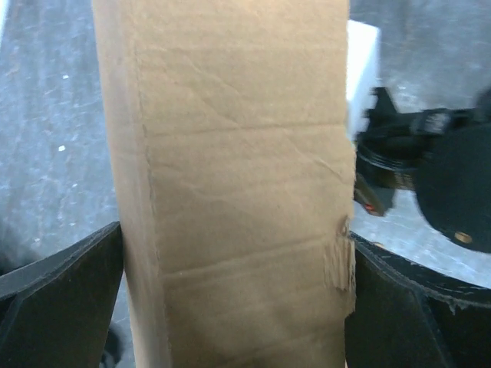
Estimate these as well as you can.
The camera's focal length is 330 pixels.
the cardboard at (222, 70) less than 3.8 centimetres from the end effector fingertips nope
